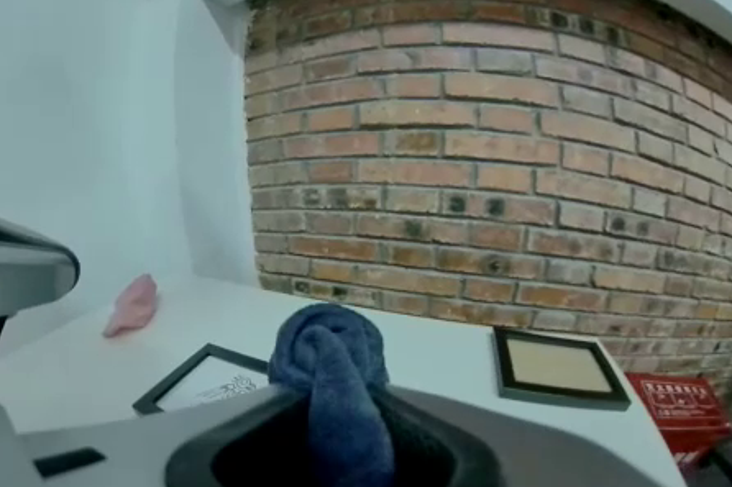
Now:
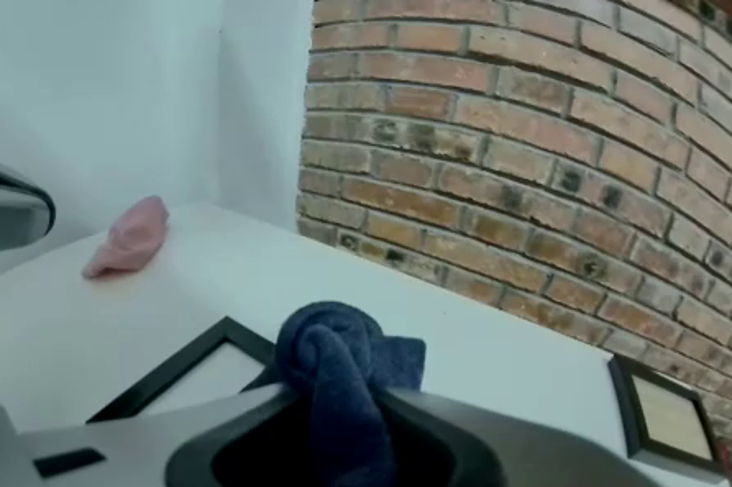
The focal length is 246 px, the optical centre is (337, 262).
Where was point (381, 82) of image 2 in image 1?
[302, 160]
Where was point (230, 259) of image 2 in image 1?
[207, 311]
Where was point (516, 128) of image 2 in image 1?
[405, 176]
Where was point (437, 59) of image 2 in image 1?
[339, 135]
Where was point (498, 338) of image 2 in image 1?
[389, 331]
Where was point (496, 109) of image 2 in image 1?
[388, 164]
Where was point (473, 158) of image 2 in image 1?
[378, 205]
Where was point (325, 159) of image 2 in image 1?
[272, 225]
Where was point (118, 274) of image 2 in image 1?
[129, 331]
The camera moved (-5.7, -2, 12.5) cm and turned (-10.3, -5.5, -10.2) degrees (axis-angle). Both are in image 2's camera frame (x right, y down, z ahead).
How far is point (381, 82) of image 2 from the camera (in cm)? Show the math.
In image 1: (302, 160)
Lens distortion: too large to triangulate
Estimated depth ~ 38.0 cm
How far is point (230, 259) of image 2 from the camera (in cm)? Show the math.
In image 1: (207, 311)
Lens distortion: too large to triangulate
Estimated depth ~ 25.7 cm
